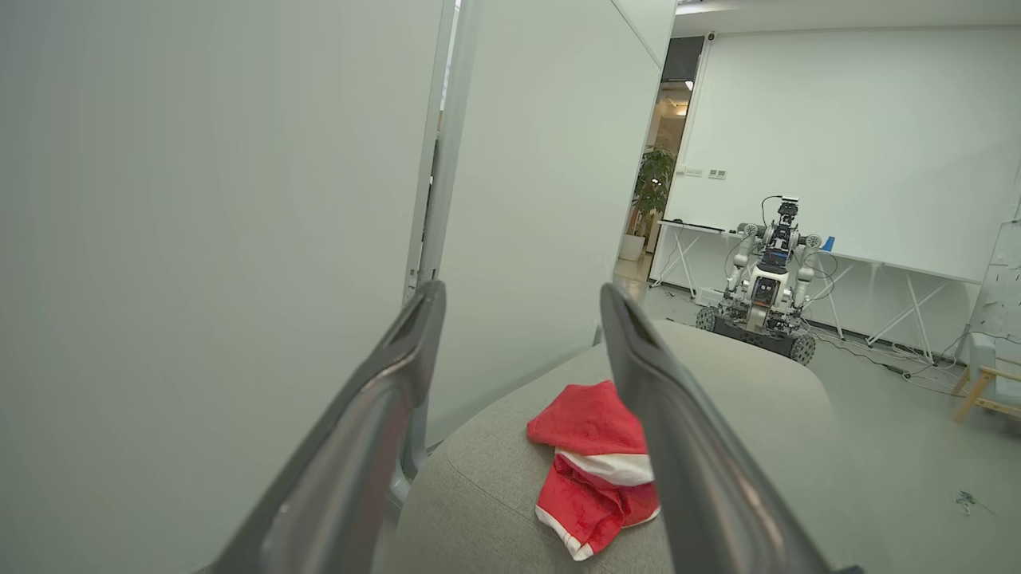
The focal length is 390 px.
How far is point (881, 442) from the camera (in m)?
1.654
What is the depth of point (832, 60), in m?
2.967
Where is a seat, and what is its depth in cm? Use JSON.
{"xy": [469, 527], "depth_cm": 42.6}
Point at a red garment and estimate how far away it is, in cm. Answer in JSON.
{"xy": [597, 497], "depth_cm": 40.7}
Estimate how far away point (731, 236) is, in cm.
345.7
